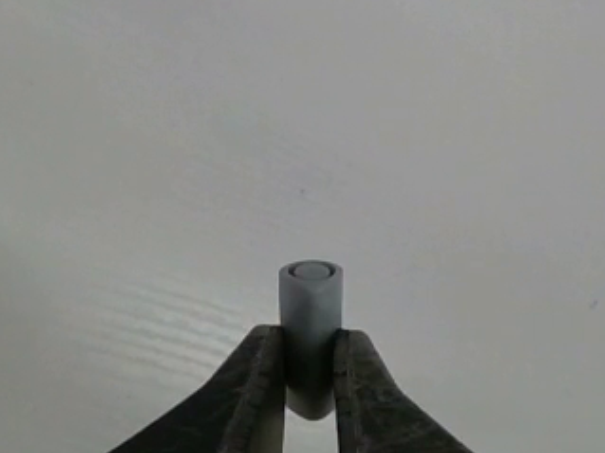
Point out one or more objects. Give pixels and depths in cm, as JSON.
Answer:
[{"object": "little grey cap", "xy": [311, 302], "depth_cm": 13.9}]

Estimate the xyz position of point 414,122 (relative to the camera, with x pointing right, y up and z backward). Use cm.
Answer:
(5.2, 4.8, -34.2)

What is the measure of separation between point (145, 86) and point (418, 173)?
5.05 inches

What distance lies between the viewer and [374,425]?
0.302 feet

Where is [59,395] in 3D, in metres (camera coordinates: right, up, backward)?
(-0.086, -0.060, -0.264)

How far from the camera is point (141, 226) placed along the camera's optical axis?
0.281m

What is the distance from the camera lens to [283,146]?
31.0cm

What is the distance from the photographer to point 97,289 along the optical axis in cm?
27.2

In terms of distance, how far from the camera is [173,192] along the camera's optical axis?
288 millimetres

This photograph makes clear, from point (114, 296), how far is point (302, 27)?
0.137 meters

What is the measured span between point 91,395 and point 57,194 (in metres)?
0.073

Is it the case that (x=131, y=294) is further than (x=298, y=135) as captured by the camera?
No

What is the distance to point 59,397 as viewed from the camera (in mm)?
264

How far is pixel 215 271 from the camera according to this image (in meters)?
0.293

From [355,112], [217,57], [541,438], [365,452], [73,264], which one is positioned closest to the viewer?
[365,452]

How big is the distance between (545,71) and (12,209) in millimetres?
267

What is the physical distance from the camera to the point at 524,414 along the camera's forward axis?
0.361m

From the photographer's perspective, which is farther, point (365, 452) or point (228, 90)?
point (228, 90)
